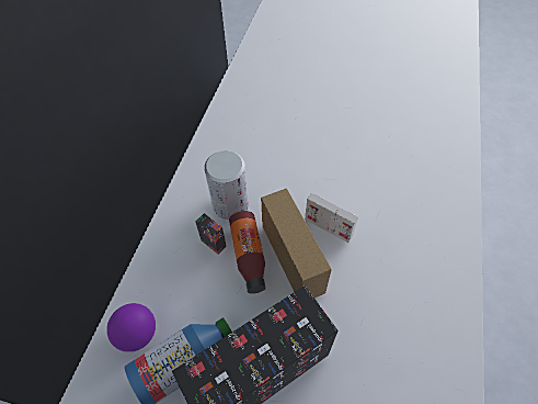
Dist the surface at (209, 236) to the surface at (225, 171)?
Around 109mm.

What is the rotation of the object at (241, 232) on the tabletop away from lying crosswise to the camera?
Around 78 deg.

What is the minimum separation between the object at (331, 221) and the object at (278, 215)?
Around 30mm.

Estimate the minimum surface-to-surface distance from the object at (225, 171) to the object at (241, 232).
Around 12mm.

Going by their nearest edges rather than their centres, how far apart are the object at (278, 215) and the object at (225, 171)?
Around 41mm.

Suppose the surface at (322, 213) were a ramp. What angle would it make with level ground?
Around 89 deg.

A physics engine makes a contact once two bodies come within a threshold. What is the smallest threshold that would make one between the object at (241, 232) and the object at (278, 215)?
Around 11mm.

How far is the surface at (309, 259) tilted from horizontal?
Around 0 deg.

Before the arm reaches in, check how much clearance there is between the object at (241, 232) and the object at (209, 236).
Around 12mm.

